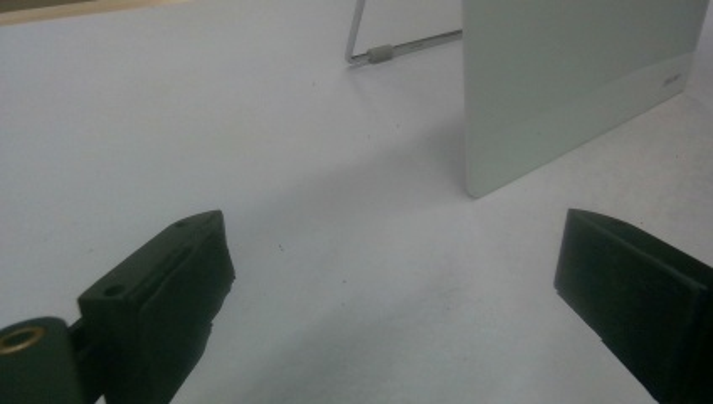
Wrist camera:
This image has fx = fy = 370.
Q1. what's the gap in depth from the point at <311, 249> to the point at <261, 61>
A rough figure will do.
A1. about 11cm

Q2. Check: the point at <330, 310> nearer than 20cm to camera?
A2. yes

Q3. At what distance from the camera does the point at <404, 340> appear? A rough figure will do.
A3. about 13cm

Q4. How far does the camera sit from the point at <370, 285>? A rough figure will do.
A4. about 15cm

